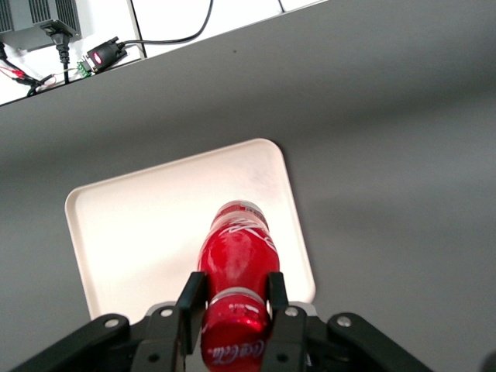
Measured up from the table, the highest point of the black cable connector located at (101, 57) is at 16 mm.
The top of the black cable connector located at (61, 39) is 21 mm above the table.
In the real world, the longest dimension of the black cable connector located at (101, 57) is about 83 mm.
